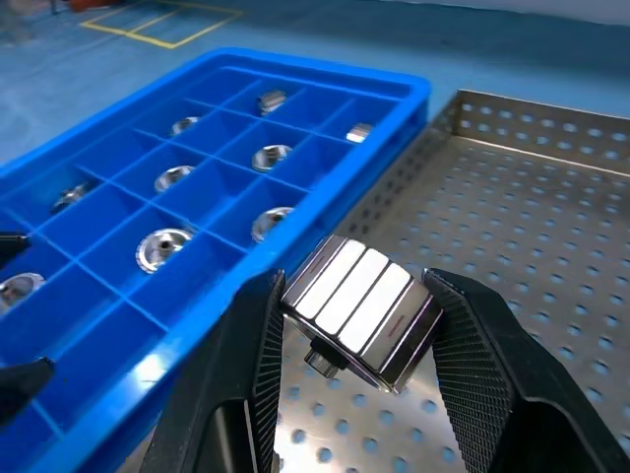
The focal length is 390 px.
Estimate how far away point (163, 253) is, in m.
0.269
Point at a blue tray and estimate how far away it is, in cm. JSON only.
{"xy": [99, 326], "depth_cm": 20.7}
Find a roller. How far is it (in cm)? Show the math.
Location: (359, 310)
Opposite edges: (292, 276), (420, 357)
Apparent size = √((420 - 292)² + (357 - 276)²) = 151 px
Physical size ≈ 3.4 cm
Depth = focal length × physical size / apparent size = 390 × 3.4 / 151 = 8.8 cm
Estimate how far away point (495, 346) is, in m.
0.066
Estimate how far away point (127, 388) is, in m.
0.161
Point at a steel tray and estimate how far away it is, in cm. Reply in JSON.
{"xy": [551, 247], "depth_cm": 26.0}
